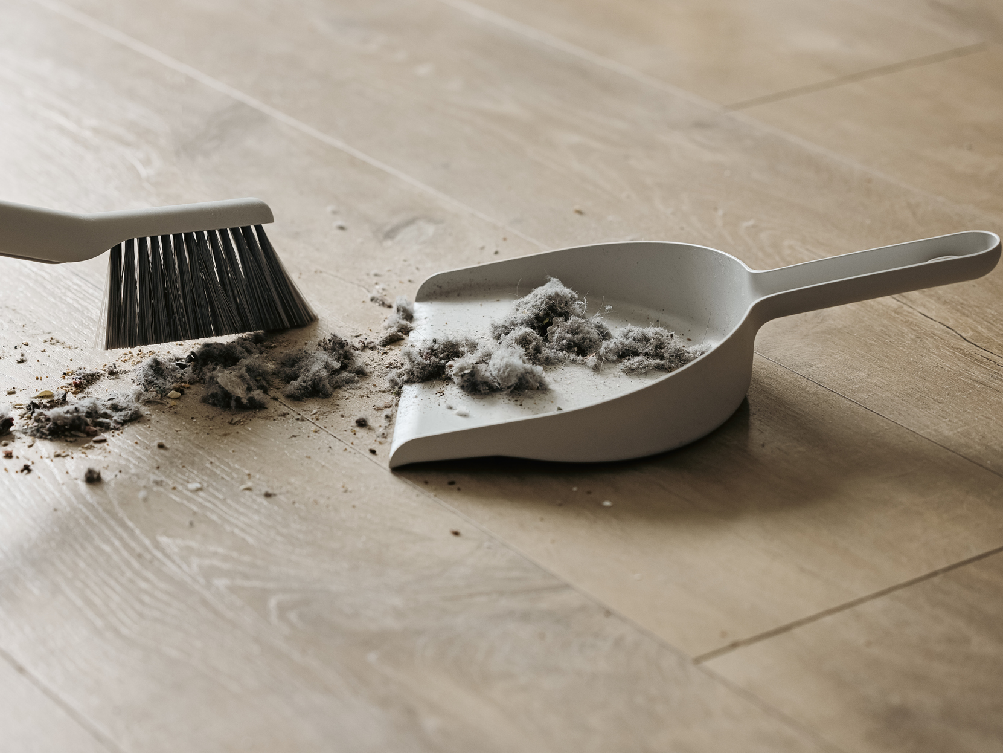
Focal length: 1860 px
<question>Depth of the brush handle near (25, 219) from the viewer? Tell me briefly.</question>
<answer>Relative to the camera, the brush handle near (25, 219) sits at a depth of 90.5 cm.</answer>
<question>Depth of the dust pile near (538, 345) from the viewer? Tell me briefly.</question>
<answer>Relative to the camera, the dust pile near (538, 345) sits at a depth of 94.8 cm.</answer>
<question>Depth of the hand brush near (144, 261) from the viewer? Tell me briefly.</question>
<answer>Relative to the camera, the hand brush near (144, 261) sits at a depth of 95.0 cm.</answer>
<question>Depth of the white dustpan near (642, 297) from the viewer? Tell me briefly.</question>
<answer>Relative to the camera, the white dustpan near (642, 297) sits at a depth of 98.7 cm.</answer>
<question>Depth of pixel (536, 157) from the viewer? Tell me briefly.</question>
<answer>Relative to the camera, pixel (536, 157) sits at a depth of 122.5 cm.</answer>
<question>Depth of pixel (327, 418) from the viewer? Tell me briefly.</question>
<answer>Relative to the camera, pixel (327, 418) sits at a depth of 93.7 cm.</answer>
